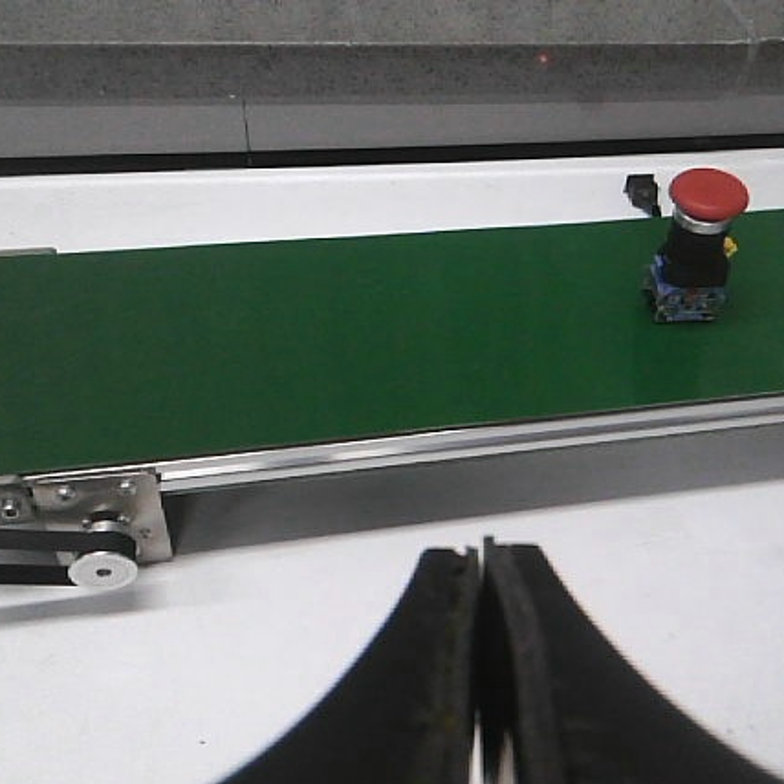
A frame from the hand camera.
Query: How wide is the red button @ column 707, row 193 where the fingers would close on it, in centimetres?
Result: I'd put it at 3.6cm.
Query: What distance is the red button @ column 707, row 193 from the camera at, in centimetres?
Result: I'd estimate 42.3cm.
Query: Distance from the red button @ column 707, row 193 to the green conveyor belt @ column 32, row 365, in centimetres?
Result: I get 32.5cm.
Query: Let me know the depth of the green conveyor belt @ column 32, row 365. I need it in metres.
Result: Depth: 0.419m.
